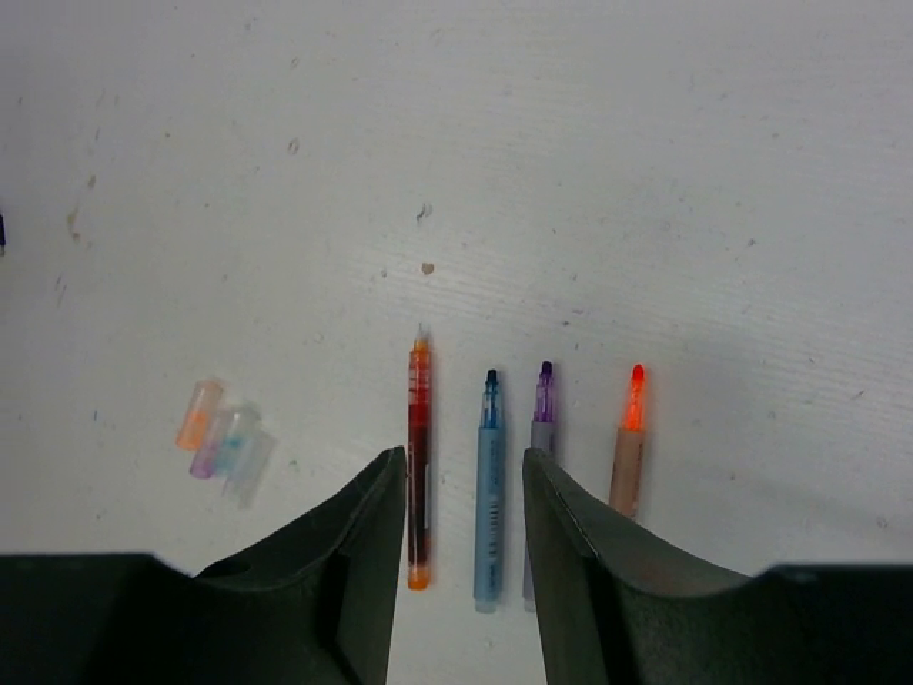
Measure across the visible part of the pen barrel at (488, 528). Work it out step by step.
True size: about 8.3 cm
Edges: (487, 611), (491, 428)
Size in the image = sqrt((491 - 487)^2 + (611 - 428)^2) = 183 px
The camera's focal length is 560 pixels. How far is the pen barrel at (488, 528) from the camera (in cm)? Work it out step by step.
Distance = focal length * true size / size in the image = 560 * 8.3 / 183 = 25.4 cm
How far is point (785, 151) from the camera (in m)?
0.21
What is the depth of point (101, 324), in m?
0.35
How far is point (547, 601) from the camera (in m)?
0.10
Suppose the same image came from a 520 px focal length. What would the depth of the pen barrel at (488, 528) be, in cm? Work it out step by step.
Distance = focal length * true size / size in the image = 520 * 8.3 / 183 = 23.6 cm
